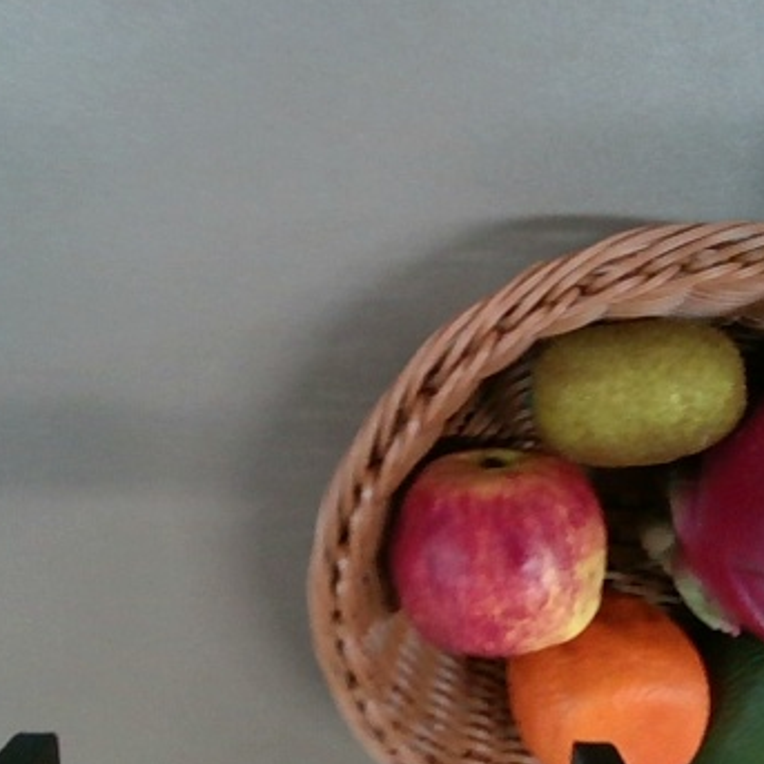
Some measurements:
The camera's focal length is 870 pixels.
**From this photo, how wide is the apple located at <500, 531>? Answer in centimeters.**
7.0

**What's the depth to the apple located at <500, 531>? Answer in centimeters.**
26.5

